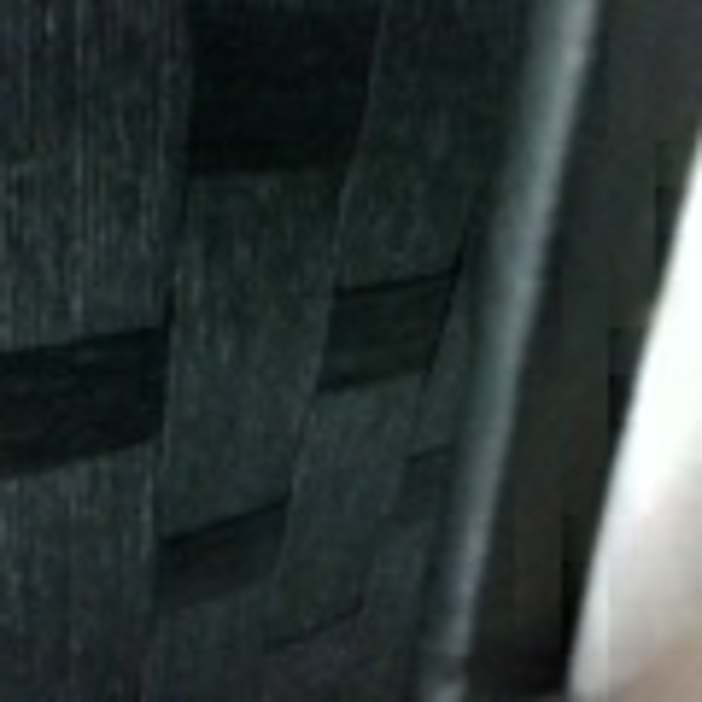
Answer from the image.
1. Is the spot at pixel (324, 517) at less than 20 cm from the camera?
no
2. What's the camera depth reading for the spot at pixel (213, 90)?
15.2 cm
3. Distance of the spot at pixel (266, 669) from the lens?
26.9 cm
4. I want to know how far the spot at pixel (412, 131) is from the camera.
17.9 cm
